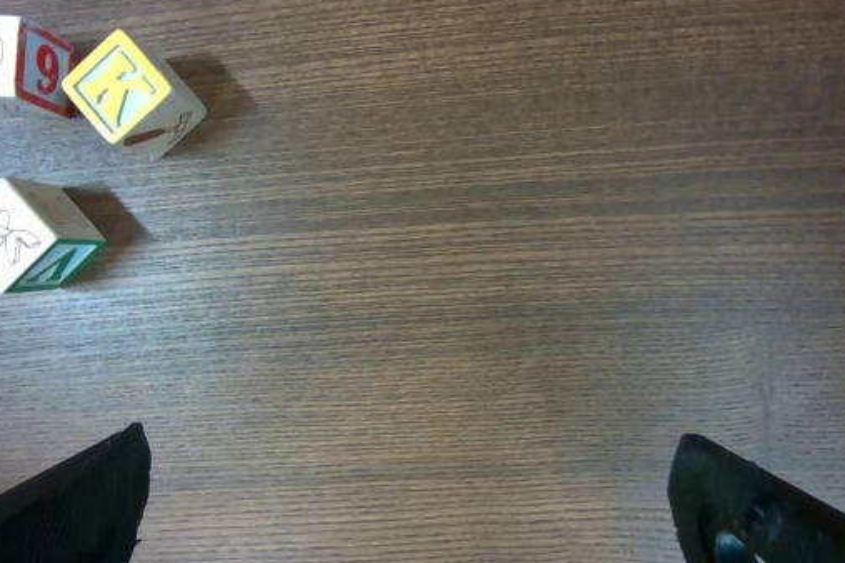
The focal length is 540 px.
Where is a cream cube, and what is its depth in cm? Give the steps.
Position in the image: (2, 60)
Opposite edges: (2, 106), (8, 15)
Span in pixels = sqrt((8 - 2)^2 + (106 - 15)^2) = 91 px
Actual span ≈ 3.2 cm
Distance = focal length * actual span / span in pixels = 540 * 3.2 / 91 = 19.0 cm
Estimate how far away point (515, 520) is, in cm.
21.0
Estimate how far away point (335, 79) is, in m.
0.214
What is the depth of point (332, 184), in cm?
21.4
